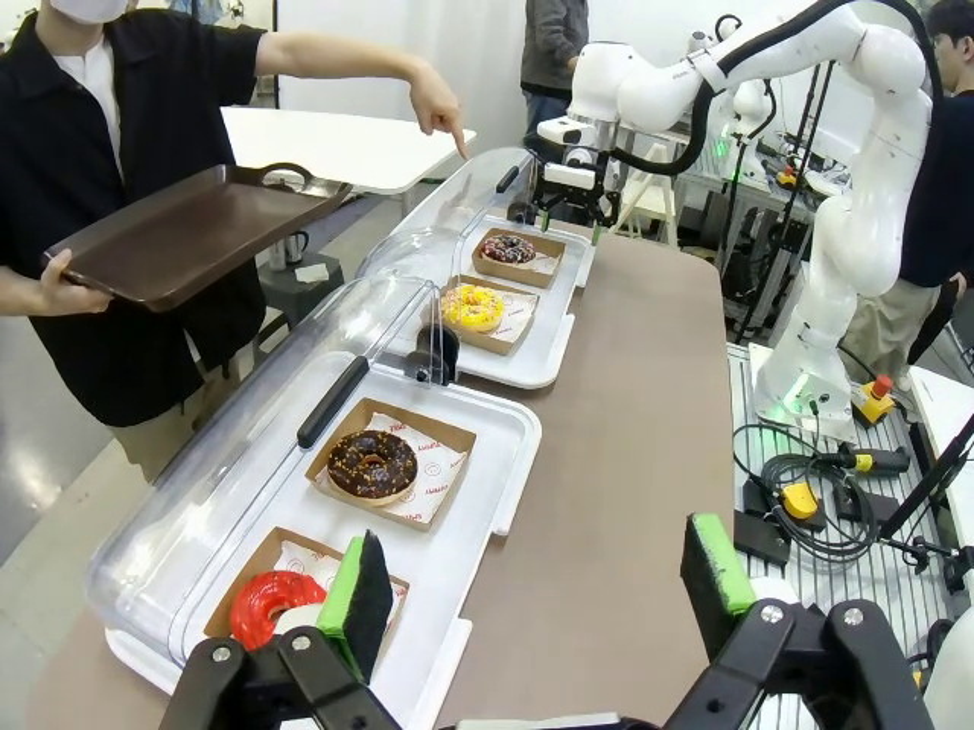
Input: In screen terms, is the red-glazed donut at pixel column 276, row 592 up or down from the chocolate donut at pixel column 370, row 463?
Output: down
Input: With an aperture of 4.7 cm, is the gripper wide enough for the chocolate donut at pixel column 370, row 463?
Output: No
